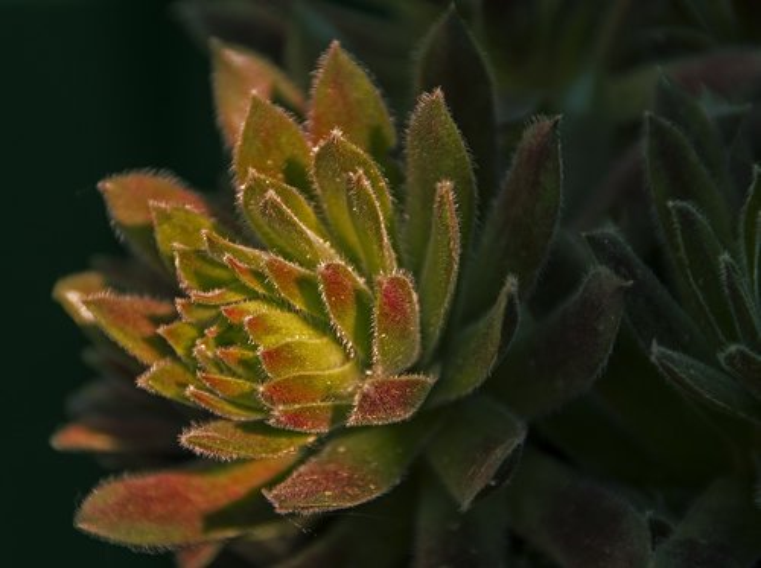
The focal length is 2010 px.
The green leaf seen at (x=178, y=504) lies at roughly twenty centimetres from the camera.
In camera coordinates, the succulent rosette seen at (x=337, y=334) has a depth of nineteen centimetres.
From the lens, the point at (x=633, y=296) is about nineteen centimetres away.
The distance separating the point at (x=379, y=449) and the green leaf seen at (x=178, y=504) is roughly two centimetres.
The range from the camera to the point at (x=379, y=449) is twenty centimetres.
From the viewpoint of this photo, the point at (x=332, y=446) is twenty centimetres away.
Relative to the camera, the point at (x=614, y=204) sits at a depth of twenty-one centimetres.
